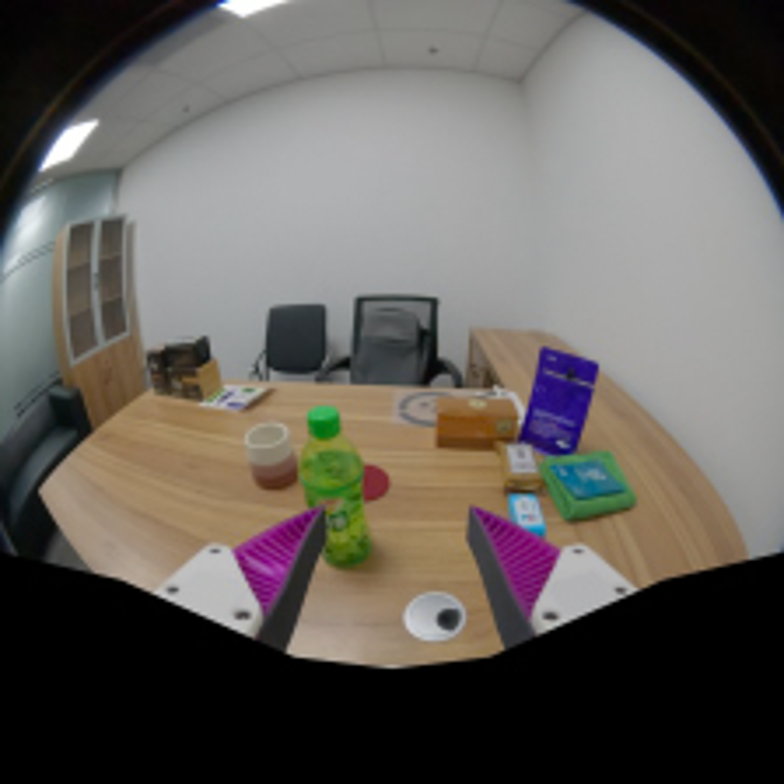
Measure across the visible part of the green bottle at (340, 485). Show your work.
Physical size ≈ 5.9 cm
Edges: (303, 489), (363, 483)
Apparent size = √((363 - 303)² + (489 - 483)²) = 60 px
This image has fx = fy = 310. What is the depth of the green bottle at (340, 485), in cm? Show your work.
Distance from the camera = focal length · physical size / apparent size = 310 · 5.9 / 60 = 30.5 cm
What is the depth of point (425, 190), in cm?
148.5
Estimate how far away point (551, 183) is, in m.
1.20
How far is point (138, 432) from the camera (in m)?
0.56
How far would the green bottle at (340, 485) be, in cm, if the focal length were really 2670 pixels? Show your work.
Distance from the camera = focal length · physical size / apparent size = 2670 · 5.9 / 60 = 262.6 cm
